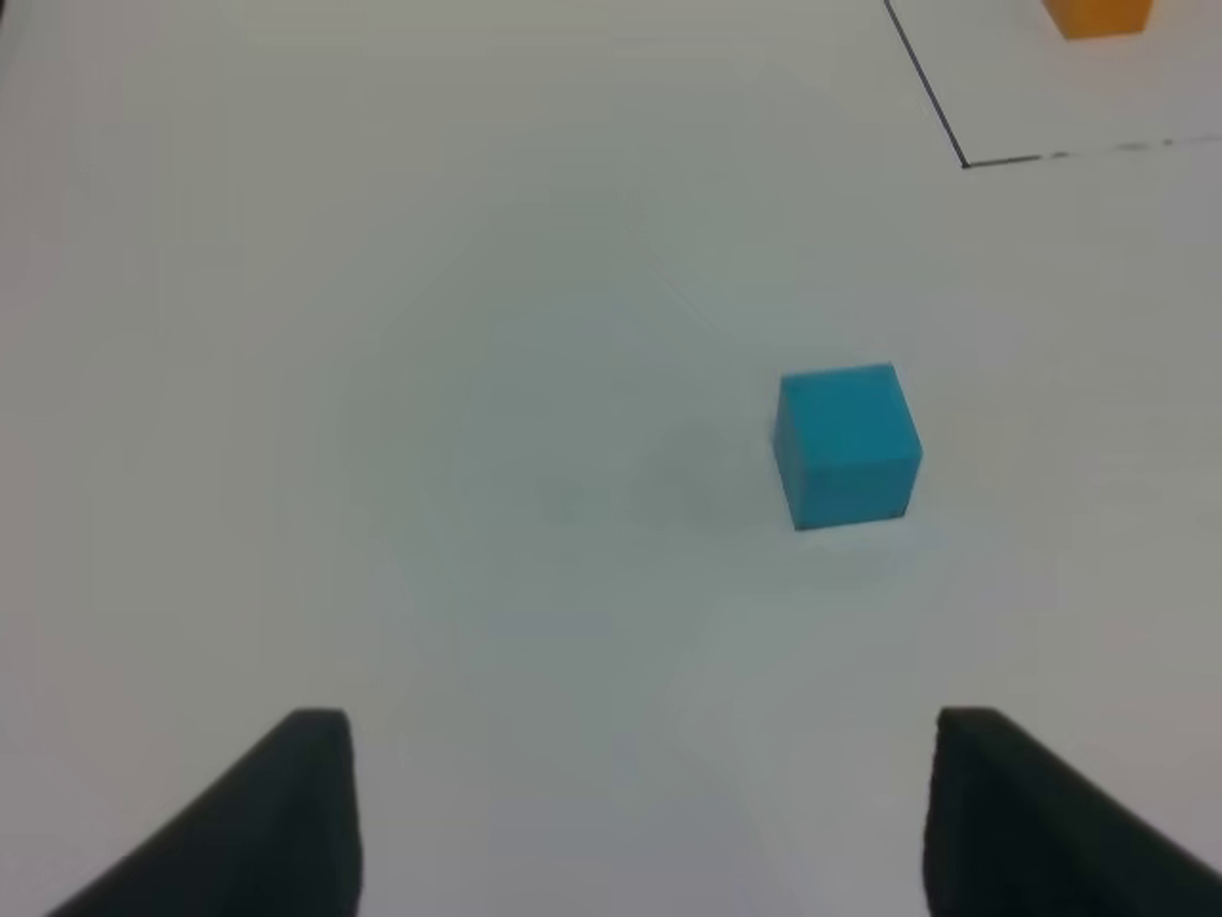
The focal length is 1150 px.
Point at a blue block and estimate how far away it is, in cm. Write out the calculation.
Pixel: (846, 444)
Endpoints: (838, 371), (857, 523)
Size in pixels = √((857 - 838)² + (523 - 371)²) = 153 px
Physical size ≈ 5.5 cm
Distance = focal length · physical size / size in pixels = 1150 · 5.5 / 153 = 41.3 cm
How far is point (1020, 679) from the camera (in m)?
0.382
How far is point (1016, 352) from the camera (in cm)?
46.2
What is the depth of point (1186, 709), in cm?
37.4
